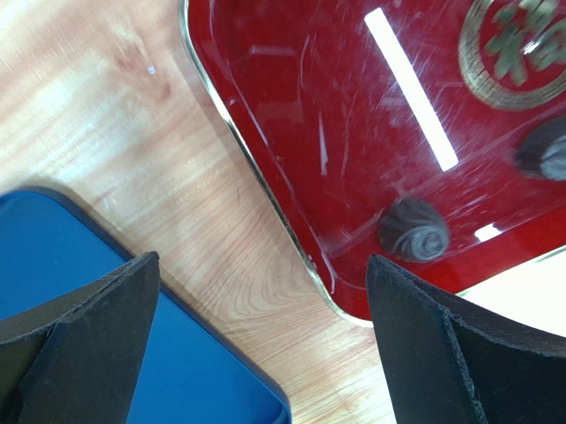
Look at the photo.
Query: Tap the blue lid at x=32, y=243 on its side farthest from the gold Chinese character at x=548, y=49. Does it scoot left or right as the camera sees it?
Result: right
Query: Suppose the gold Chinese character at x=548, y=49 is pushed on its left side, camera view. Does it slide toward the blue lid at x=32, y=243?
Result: no
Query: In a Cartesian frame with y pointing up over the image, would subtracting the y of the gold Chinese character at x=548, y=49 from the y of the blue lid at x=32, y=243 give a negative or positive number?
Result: negative
